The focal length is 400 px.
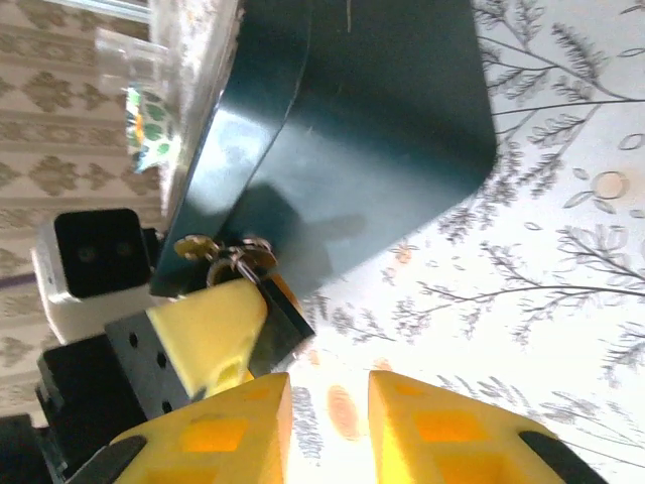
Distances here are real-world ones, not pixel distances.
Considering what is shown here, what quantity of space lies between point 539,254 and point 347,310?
127 mm

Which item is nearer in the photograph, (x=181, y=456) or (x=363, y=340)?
(x=181, y=456)

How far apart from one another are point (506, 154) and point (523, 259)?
0.134ft

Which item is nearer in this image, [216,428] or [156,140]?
[216,428]

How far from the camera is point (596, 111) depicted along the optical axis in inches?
4.93

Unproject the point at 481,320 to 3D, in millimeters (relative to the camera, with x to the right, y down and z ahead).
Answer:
(66, 33, 166)

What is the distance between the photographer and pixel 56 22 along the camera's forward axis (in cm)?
67.4

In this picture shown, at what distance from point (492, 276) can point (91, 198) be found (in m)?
0.724

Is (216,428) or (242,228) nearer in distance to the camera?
(216,428)

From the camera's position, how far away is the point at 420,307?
0.194 meters

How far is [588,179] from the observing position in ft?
0.421

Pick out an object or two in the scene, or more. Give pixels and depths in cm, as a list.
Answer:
- padlock (284,316): 13.1 cm

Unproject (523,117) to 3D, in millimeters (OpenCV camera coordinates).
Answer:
(74, -46, 145)

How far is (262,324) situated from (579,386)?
112mm

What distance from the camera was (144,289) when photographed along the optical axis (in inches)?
7.43

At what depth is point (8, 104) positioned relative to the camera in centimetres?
63.6

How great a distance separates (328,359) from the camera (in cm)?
26.9

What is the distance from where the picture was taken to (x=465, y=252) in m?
0.170
